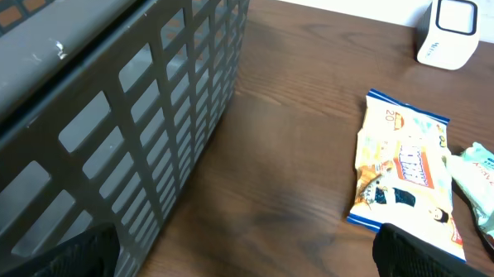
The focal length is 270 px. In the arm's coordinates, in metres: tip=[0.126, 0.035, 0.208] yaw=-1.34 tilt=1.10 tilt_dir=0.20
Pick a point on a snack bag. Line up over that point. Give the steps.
Snack bag: pixel (404, 173)
Going straight down, the gripper lands: below the picture
Gap right in the picture ≈ 0.217 m
Gap up in the picture ≈ 0.144 m
Picture right, in the arm's axes = (cos(yaw), sin(yaw)) = (cos(-1.34), sin(-1.34)) = (0.229, -0.973)
Picture up, in the arm's axes = (-sin(yaw), cos(yaw)) = (0.973, 0.229)
Move = gap right × picture right + gap up × picture up = 0.217 × (0.229, -0.973) + 0.144 × (0.973, 0.229) = (0.190, -0.178) m
New position = tip + move = (0.126, 0.035) + (0.190, -0.178) = (0.316, -0.143) m
Distance to move = √(0.190² + (-0.178)²) = 0.260 m
Lined up already (within 0.02 m)? 0.260 ≥ 0.02, so no
